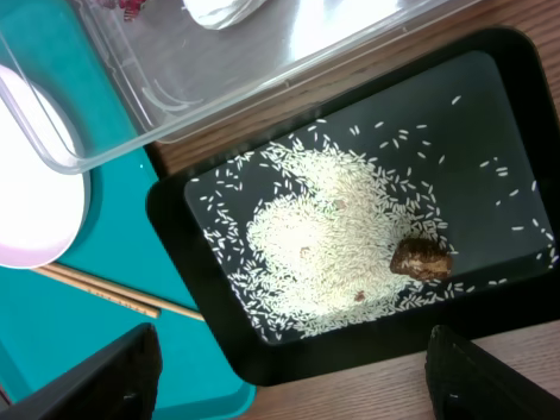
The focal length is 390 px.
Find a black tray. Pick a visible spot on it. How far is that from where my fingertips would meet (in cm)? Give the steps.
Where the fingertips would meet: at (290, 346), depth: about 9.5 cm
Black tray: at (547, 294), depth: about 26.7 cm
Ahead = object depth - fingertip depth = 26.7 - 9.5 = 17.2 cm
Right of the fingertips: about 17.9 cm
Down from the fingertips: about 2.8 cm
Distance = sqrt(ahead^2 + right^2 + down^2) = sqrt(17.2^2 + 17.9^2 + 2.8^2) = 25.0 cm
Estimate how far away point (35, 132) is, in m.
0.215
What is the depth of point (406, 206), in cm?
28.2
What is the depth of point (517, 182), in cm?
26.1
